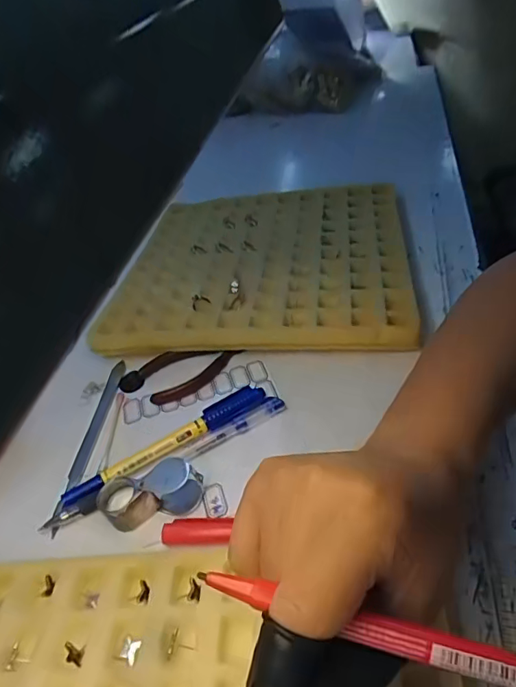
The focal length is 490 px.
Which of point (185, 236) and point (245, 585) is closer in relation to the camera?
point (245, 585)

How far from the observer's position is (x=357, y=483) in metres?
0.16

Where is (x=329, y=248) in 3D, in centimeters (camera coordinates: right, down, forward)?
(6.5, -8.6, 44.3)

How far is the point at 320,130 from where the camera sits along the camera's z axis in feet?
2.89

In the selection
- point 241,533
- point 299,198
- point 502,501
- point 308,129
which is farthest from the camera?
point 308,129

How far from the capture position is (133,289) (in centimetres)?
43.6

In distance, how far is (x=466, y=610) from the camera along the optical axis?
0.739ft

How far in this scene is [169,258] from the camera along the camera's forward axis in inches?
19.31

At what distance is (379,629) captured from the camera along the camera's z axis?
147 millimetres

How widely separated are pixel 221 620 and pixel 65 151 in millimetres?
503

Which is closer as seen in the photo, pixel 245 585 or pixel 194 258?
pixel 245 585

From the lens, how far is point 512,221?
1291 millimetres

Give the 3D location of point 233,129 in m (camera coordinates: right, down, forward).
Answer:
(-0.043, -0.380, 0.867)

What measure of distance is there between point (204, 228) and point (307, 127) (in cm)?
45.0

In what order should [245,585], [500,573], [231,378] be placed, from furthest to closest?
1. [231,378]
2. [500,573]
3. [245,585]

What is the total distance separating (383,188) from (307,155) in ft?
1.45

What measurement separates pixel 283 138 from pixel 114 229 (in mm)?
427

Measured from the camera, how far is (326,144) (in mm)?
928

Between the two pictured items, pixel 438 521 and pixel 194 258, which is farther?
pixel 194 258

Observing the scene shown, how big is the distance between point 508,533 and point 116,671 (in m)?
0.20

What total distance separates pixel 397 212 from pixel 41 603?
452 mm

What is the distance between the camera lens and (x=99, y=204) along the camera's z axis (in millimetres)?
573

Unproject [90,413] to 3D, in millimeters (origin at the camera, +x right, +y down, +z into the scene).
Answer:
(-125, 52, 365)
